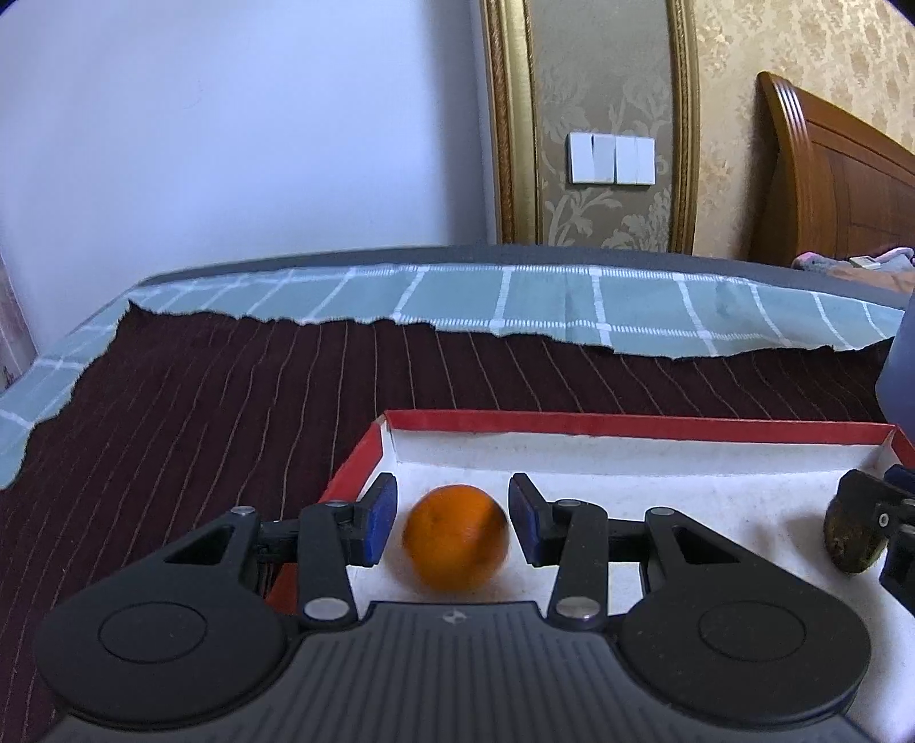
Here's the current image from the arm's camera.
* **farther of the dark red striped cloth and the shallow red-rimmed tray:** The dark red striped cloth.
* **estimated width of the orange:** 37 millimetres.
